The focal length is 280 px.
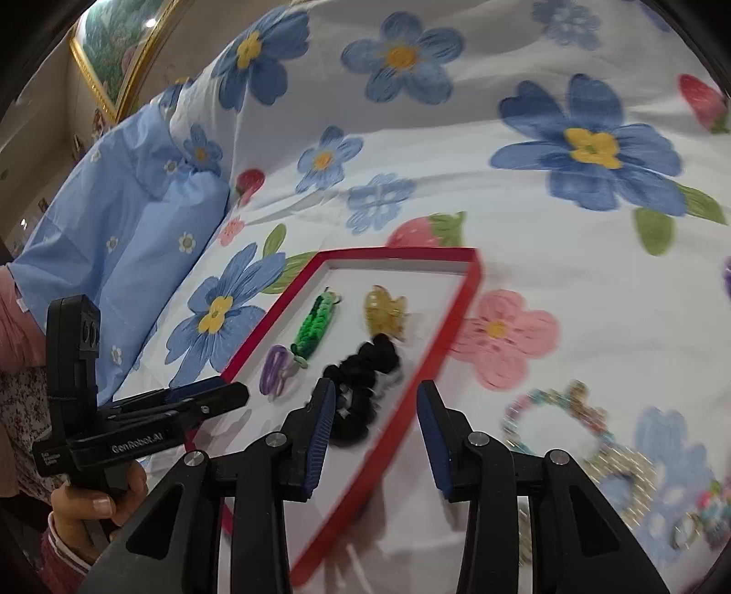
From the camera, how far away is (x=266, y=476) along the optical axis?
6.2 cm

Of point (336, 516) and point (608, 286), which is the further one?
point (608, 286)

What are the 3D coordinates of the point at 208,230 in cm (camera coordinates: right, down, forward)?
(-40.4, -20.6, 59.0)

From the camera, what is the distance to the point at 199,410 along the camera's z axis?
0.15 metres

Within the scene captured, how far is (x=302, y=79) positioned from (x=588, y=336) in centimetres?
53.0

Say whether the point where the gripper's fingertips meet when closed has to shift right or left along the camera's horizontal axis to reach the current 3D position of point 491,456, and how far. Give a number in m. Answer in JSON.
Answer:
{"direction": "right", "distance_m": 0.033}

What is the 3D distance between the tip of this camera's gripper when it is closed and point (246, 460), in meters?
0.07

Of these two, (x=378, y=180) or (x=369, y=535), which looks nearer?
(x=369, y=535)

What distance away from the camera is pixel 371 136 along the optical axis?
1.304 feet

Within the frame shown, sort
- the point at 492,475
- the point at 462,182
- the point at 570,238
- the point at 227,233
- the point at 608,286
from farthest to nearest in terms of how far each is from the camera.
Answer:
the point at 227,233 → the point at 462,182 → the point at 570,238 → the point at 608,286 → the point at 492,475

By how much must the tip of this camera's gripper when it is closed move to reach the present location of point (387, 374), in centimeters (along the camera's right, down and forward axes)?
(1.1, 1.1, 8.4)

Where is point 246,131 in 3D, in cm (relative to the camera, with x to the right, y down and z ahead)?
(-26.5, -38.7, 46.4)

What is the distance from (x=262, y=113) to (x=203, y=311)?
40.0 cm

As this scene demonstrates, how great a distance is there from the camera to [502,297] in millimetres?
205

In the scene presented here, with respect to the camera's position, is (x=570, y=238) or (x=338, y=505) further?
(x=570, y=238)

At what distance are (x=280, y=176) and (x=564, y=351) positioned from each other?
0.57 meters

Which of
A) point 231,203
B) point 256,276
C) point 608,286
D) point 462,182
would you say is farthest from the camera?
point 231,203

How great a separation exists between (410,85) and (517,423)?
439 millimetres

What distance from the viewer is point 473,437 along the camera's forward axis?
0.08m

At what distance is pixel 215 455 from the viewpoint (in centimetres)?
23.3

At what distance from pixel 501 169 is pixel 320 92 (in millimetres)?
323

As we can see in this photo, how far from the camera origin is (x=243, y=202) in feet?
1.90

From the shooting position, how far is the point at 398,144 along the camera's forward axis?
0.38 meters

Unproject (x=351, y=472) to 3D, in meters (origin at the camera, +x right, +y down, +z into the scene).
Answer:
(-0.014, 0.109, 0.171)

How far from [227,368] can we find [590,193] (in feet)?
1.44

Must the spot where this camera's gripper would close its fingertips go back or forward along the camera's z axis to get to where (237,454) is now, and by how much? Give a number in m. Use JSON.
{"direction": "back", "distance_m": 0.057}

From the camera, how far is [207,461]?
65 millimetres
